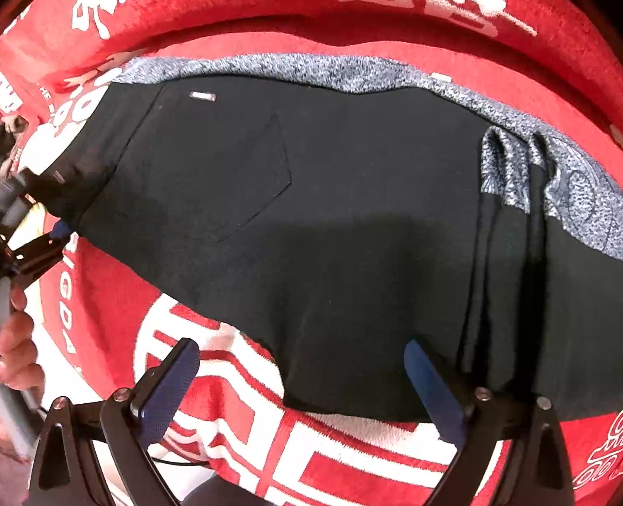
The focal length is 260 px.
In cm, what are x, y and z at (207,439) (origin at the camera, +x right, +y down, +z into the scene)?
(-9.0, 16.2, 16.5)

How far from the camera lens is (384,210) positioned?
0.124 metres

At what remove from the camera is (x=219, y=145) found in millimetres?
148

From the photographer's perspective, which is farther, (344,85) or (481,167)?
(344,85)

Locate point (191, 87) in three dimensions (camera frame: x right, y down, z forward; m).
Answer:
(-0.090, -0.131, 0.151)

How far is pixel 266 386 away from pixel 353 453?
0.243 feet

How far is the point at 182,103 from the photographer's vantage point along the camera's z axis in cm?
15.2

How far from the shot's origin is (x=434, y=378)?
0.255 ft

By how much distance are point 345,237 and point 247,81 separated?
13.4 cm

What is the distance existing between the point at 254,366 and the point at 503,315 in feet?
0.507

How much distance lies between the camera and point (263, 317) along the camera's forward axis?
13.5 cm

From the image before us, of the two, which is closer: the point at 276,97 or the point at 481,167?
the point at 481,167

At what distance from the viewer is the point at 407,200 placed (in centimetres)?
12.1

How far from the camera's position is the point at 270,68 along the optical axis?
0.142 meters

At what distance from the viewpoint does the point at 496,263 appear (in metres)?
0.097

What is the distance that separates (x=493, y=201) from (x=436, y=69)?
131mm

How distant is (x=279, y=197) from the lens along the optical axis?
0.458ft

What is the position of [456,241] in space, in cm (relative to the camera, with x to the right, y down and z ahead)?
(7.1, -0.6, 11.0)

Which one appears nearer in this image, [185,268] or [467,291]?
[467,291]

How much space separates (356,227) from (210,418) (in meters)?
0.184

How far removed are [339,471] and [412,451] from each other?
0.167 ft
